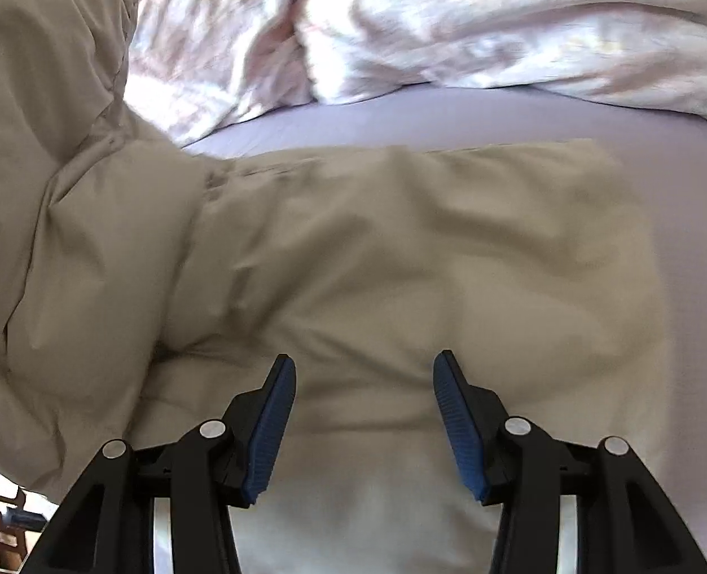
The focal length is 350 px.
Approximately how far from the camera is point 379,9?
0.878 ft

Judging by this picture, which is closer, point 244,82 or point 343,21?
point 343,21

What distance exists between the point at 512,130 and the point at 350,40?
190mm

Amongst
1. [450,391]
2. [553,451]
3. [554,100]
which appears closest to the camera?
[553,451]

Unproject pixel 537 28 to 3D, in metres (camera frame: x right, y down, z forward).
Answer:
(0.185, -0.261, 0.242)

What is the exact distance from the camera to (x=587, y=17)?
206mm

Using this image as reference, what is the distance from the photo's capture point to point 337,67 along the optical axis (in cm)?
32.3

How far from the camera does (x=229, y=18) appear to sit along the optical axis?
0.989ft

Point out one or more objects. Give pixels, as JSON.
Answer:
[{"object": "bed", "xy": [703, 303]}]

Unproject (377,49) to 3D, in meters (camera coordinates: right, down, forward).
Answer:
(0.023, -0.246, 0.299)

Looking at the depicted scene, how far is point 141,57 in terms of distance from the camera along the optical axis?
0.32 m

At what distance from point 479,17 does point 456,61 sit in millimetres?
58

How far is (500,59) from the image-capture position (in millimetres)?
283

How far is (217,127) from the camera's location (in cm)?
40.2

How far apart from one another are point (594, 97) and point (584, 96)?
1.2 centimetres

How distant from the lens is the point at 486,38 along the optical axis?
0.888ft

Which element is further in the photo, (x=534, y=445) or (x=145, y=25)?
(x=145, y=25)

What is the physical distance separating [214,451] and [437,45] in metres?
0.38
